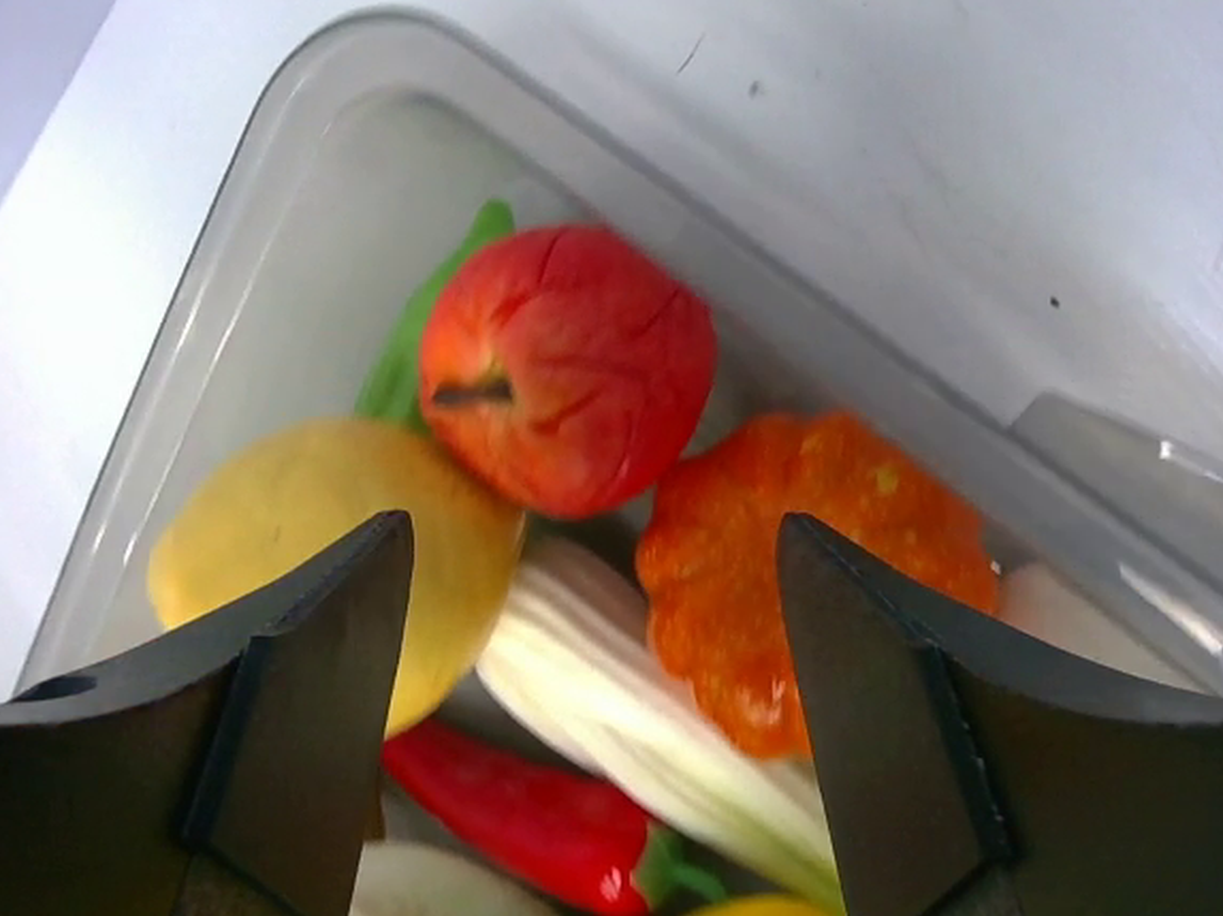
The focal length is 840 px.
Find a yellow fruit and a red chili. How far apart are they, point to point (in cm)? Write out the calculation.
Yellow fruit: at (310, 481), depth ≈ 17.2 cm
Red chili: at (558, 827), depth ≈ 22.9 cm
Difference in the image plane ≈ 11.0 cm
Depth difference = 22.9 - 17.2 = 5.7 cm
Straight-line distance = √(difference in the image plane² + depth difference²) = √(11.0² + 5.7²) = 12.4 cm
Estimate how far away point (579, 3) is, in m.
0.246
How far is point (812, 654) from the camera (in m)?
0.127
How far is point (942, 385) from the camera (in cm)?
21.7
